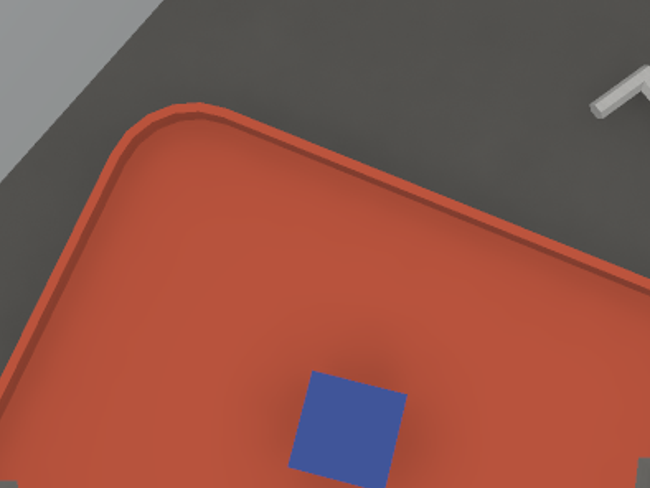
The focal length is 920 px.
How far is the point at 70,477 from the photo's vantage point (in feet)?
1.192

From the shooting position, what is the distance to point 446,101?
38.8 centimetres

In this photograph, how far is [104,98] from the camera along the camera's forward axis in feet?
1.307

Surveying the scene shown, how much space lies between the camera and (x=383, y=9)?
0.399m

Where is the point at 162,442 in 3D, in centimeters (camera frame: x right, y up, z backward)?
(-6.5, -7.9, -36.4)

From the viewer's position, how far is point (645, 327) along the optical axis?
1.185 feet

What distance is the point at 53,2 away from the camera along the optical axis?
0.922m

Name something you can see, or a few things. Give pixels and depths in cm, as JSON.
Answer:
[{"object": "block", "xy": [347, 431], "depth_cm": 32.6}, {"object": "tray", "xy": [215, 380], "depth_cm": 36.8}]

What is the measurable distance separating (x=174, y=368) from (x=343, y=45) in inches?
6.10

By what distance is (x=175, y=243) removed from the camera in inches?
14.96

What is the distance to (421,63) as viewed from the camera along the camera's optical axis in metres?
0.393

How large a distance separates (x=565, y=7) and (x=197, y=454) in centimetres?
24.2

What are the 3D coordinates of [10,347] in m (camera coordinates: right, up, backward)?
(-0.130, -0.043, -0.379)
